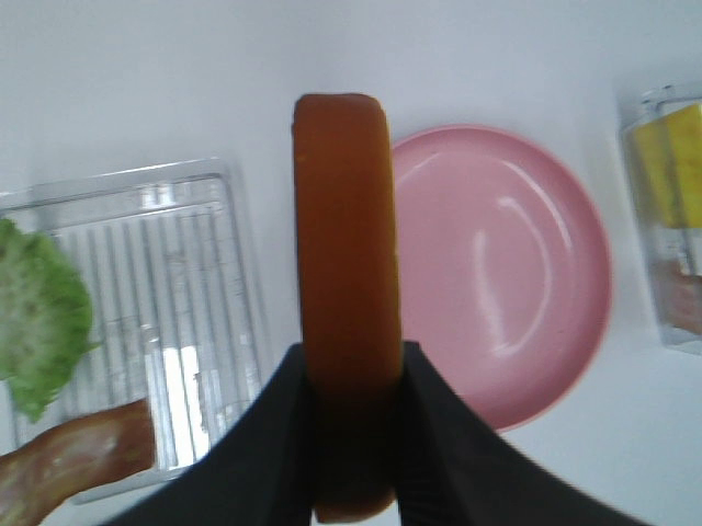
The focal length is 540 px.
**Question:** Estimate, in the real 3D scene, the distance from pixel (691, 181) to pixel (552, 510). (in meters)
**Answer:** about 0.377 meters

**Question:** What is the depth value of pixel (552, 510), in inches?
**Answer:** about 2.4 inches

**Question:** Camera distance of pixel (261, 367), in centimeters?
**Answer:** about 36.5 centimeters

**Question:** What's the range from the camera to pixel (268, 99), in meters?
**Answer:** about 0.392 meters

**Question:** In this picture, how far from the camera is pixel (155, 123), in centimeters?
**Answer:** about 37.7 centimeters

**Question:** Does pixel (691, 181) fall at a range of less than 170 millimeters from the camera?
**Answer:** nope

